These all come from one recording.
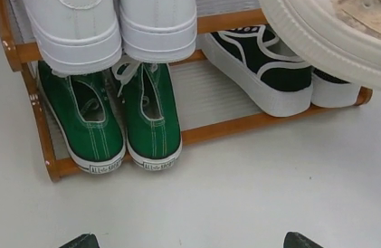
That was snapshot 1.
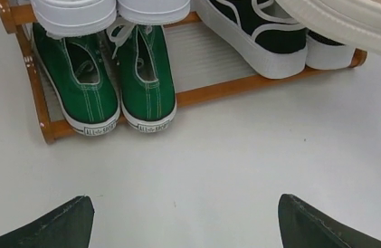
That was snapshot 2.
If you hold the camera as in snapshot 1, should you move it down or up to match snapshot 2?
down
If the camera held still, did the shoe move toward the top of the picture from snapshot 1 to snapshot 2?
yes
